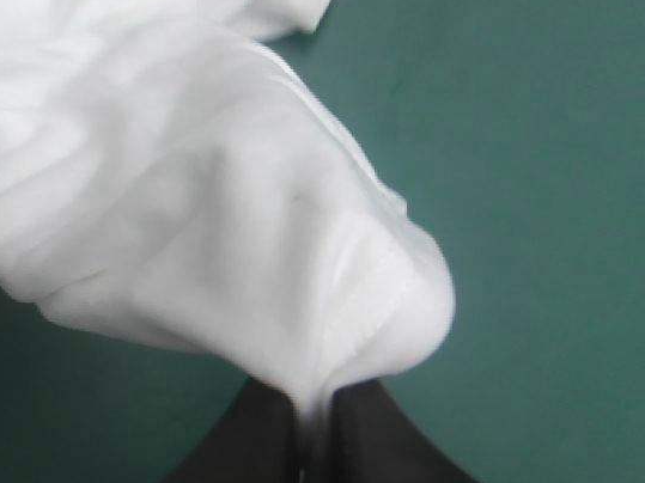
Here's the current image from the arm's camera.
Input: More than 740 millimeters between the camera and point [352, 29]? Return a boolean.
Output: False
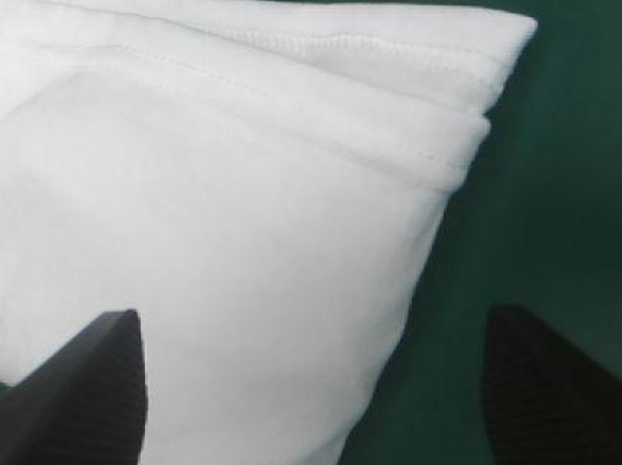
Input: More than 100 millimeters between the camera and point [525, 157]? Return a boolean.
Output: True
